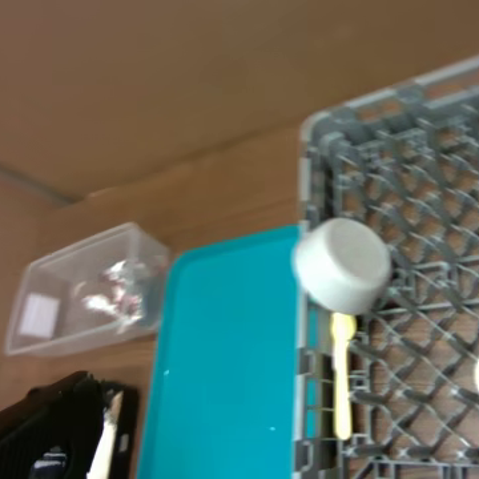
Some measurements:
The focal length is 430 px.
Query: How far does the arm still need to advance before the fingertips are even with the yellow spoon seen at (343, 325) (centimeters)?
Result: 35.8 centimeters
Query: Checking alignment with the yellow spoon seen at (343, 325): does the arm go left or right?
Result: right
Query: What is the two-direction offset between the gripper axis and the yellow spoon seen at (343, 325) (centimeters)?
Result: 4.7 centimeters to the right; 24.1 centimeters down
